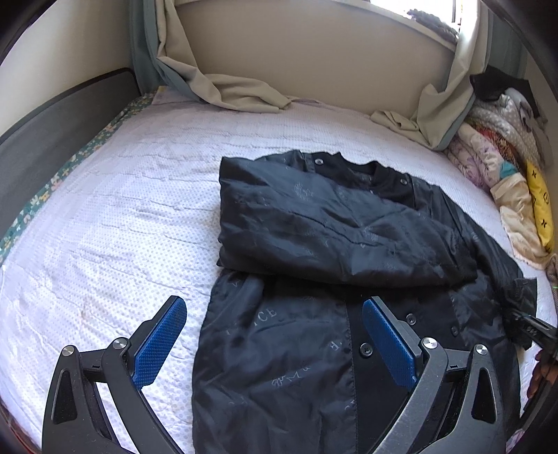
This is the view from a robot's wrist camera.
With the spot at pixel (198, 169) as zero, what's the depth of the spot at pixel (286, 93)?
About 356 millimeters
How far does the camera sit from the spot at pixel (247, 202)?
About 252 millimeters
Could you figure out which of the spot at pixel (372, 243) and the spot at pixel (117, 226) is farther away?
The spot at pixel (117, 226)
